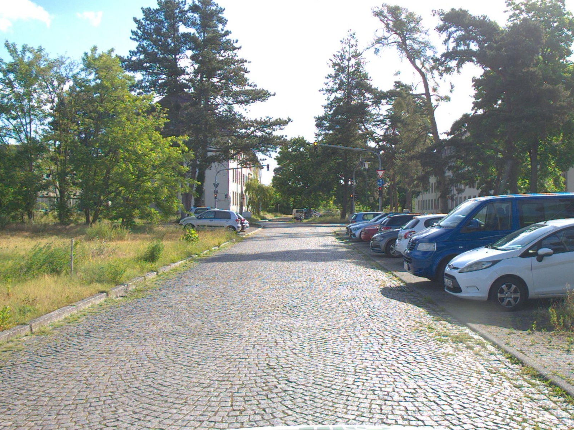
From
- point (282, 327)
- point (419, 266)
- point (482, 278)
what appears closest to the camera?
point (282, 327)

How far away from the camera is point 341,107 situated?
7777 centimetres

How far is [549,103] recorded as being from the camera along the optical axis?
3517 cm

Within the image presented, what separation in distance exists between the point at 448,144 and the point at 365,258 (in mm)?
18385

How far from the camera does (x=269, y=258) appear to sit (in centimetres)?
1848

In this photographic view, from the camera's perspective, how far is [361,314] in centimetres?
889

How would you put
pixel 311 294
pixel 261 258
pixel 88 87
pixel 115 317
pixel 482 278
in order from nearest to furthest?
pixel 115 317 → pixel 482 278 → pixel 311 294 → pixel 261 258 → pixel 88 87

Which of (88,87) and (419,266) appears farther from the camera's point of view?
(88,87)

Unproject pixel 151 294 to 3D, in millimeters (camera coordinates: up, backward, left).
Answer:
(-1454, -11275, 2602)

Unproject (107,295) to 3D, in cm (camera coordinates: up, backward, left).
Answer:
(-140, -1079, 328)

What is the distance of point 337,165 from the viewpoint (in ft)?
258

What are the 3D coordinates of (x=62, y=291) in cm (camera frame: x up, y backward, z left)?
(-127, -1021, 388)

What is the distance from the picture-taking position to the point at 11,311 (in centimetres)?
755

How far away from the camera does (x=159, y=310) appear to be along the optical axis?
9.19m

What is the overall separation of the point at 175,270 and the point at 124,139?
18.3 m

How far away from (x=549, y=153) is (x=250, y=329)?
4314 cm

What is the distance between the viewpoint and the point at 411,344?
665 centimetres

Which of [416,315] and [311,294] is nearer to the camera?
[416,315]

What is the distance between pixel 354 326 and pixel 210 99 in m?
45.3

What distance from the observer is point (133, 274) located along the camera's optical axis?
512 inches

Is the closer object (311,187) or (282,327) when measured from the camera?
(282,327)

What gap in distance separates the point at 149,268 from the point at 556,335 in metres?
9.79

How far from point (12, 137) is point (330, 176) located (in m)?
46.6
